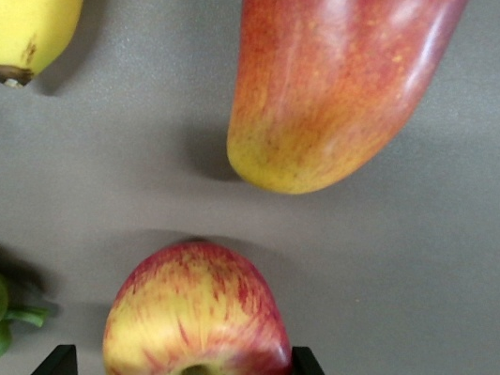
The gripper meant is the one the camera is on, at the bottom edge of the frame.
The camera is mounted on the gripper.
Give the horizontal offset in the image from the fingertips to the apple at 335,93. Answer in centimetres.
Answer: right: 4.8
